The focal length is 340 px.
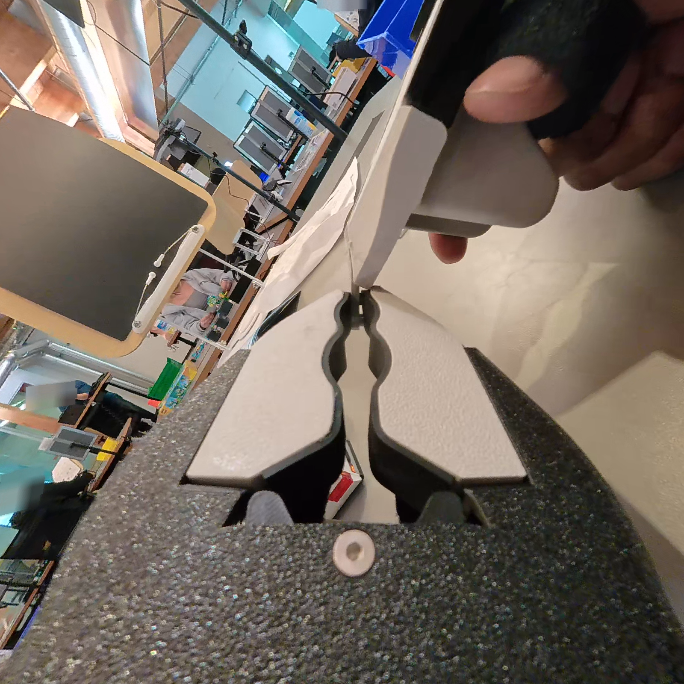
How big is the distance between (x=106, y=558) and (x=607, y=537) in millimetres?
78

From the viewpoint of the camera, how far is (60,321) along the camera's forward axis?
0.58 m

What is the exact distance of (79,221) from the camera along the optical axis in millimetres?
586

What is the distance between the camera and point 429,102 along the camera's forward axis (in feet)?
0.28

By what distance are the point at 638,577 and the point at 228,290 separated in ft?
8.00

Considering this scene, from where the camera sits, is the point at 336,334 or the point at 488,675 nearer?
the point at 488,675

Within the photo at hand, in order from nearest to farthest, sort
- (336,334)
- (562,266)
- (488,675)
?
(488,675), (336,334), (562,266)

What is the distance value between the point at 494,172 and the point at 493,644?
111 mm

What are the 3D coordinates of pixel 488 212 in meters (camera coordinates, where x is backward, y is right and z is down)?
(-0.106, 0.047, -0.043)

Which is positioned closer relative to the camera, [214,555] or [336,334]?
[214,555]

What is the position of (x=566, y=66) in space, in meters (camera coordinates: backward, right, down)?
(-0.078, 0.056, -0.069)

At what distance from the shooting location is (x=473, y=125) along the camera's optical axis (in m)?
0.10

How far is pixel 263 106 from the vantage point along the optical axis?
2.41 meters

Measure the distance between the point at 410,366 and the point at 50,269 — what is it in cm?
71.1

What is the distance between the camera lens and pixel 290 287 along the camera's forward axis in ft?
1.66

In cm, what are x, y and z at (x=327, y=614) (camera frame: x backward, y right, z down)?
(-4.7, -0.2, 3.4)

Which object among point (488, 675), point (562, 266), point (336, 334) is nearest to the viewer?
point (488, 675)

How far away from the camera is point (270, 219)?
206.0 cm

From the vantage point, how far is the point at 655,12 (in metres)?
0.09

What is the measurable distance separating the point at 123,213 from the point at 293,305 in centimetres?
36.7

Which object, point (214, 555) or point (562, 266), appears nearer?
point (214, 555)

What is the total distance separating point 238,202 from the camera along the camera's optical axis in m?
2.13

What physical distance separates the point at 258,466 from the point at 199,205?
657 mm
